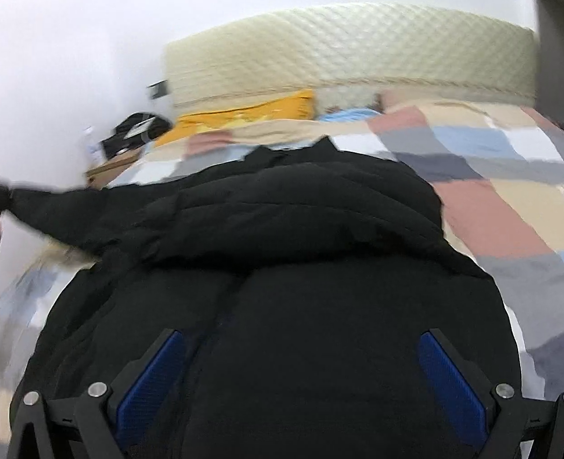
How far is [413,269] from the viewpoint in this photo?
0.279 m

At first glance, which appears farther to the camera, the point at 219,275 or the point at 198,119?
the point at 198,119

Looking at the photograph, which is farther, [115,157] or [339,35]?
[115,157]

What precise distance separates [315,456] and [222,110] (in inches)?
49.77

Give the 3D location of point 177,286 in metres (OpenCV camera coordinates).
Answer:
(-0.126, 0.065, 0.311)

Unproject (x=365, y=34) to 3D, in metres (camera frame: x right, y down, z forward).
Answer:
(0.317, -0.799, 0.884)

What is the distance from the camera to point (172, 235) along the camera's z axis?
13.13 inches

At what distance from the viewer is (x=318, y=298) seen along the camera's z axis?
25.7 centimetres

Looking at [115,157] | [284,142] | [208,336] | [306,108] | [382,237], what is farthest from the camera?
[115,157]

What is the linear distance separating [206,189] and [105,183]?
3.857 feet

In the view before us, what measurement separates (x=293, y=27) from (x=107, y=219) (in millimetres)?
1004

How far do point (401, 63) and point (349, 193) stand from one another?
3.202 ft

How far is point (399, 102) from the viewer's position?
0.874 meters

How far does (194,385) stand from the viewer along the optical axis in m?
0.190

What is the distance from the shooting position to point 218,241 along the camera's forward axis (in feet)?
1.022

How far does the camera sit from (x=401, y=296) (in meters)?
0.250

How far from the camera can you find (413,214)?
11.77 inches

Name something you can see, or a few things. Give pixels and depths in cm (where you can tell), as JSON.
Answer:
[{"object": "yellow pillow", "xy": [250, 111], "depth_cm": 101.2}, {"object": "cream quilted headboard", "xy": [349, 48], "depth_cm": 93.5}, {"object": "checked quilt", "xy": [552, 233]}, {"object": "large black puffer jacket", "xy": [304, 242], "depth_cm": 29.9}]
